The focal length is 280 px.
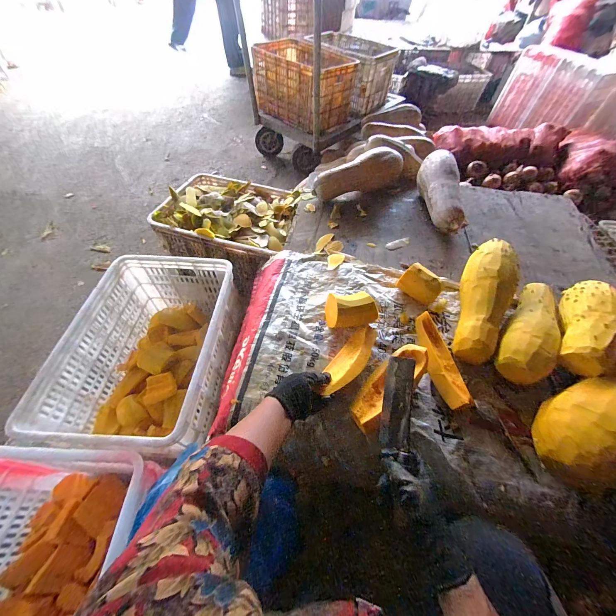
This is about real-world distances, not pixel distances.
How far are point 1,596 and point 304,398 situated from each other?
756 mm

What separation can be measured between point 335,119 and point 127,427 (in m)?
1.776

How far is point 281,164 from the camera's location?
5.629ft

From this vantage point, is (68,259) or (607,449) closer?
(607,449)

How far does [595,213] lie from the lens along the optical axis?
181.1 centimetres

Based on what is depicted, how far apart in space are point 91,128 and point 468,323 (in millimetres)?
2592

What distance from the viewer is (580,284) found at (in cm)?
67.6

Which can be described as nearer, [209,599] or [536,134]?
[209,599]

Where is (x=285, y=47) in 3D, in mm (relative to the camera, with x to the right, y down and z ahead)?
(-131, -1534, 1632)

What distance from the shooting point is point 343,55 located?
1589mm

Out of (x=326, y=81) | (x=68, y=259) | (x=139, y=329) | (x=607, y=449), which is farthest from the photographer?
(x=326, y=81)

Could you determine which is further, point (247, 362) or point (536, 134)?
point (536, 134)

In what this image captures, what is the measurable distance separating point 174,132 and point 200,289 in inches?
66.02

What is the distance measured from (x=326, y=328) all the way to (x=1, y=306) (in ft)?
3.844

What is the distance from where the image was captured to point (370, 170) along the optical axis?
1009 mm

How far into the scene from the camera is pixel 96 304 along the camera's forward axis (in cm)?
72.8

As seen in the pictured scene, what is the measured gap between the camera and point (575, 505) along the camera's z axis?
0.453 metres

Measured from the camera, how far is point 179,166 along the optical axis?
1.705 meters

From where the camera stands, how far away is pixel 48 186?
1463mm

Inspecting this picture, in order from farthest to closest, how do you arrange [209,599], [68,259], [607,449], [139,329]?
[68,259], [139,329], [607,449], [209,599]

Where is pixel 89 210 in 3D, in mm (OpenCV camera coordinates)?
(-1085, -482, 1370)

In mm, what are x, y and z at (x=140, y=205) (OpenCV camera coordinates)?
(-851, -522, 1406)

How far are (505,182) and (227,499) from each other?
2074 mm
